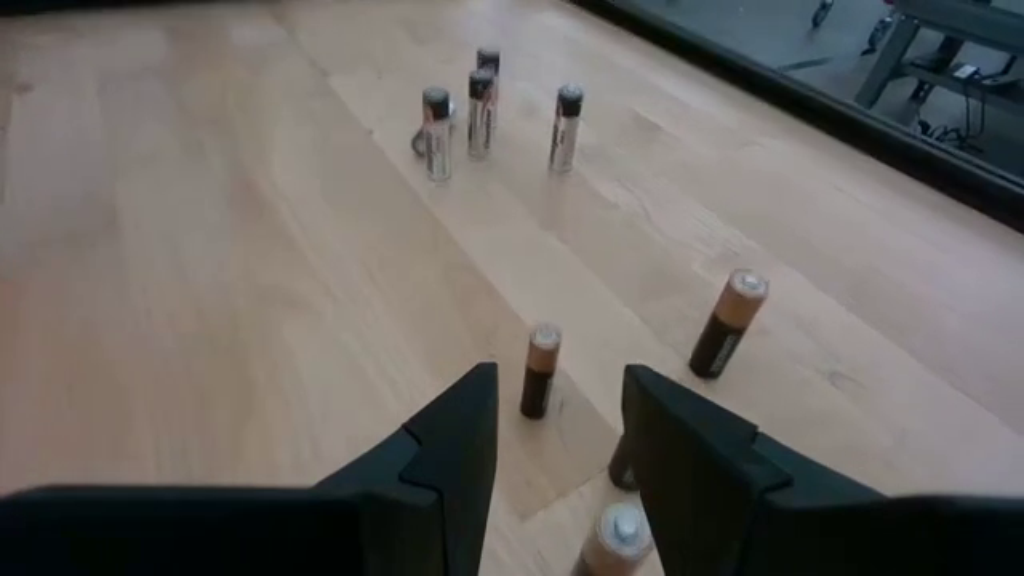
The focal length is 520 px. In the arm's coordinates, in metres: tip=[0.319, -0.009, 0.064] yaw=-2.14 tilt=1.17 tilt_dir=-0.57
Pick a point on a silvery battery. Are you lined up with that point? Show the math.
Silvery battery: at (570, 93)
Where the gripper would land if lowered straight down: (548, 525)
Offset right in the picture ≈ 0.016 m
Offset up in the picture ≈ 0.206 m
Picture right, in the arm's axes = (cos(yaw), sin(yaw)) = (cos(-2.14), sin(-2.14)) = (-0.539, -0.842)
Picture up, in the arm's axes = (-sin(yaw), cos(yaw)) = (0.842, -0.539)
Move = offset right * picture right + offset up * picture up = 0.016 * (-0.539, -0.842) + 0.206 * (0.842, -0.539) = (0.165, -0.125) m
Target = tip + move = (0.319, -0.009) + (0.165, -0.125) = (0.484, -0.134) m
Distance to move = sqrt(0.165^2 + (-0.125)^2) = 0.207 m
Lined up (within 0.02 m)? 0.207 >= 0.02, so no
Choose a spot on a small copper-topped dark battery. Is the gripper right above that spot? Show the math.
Small copper-topped dark battery: at (744, 293)
Where the gripper would land if lowered straight down: (548, 525)
Offset right in the picture ≈ 0.066 m
Offset up in the picture ≈ 0.060 m
Picture right, in the arm's axes = (cos(yaw), sin(yaw)) = (cos(-2.14), sin(-2.14)) = (-0.539, -0.842)
Picture up, in the arm's axes = (-sin(yaw), cos(yaw)) = (0.842, -0.539)
Move = offset right * picture right + offset up * picture up = 0.066 * (-0.539, -0.842) + 0.060 * (0.842, -0.539) = (0.015, -0.088) m
Target = tip + move = (0.319, -0.009) + (0.015, -0.088) = (0.334, -0.097) m
Distance to move = sqrt(0.015^2 + (-0.088)^2) = 0.089 m
Lined up (within 0.02 m)? 0.089 >= 0.02, so no
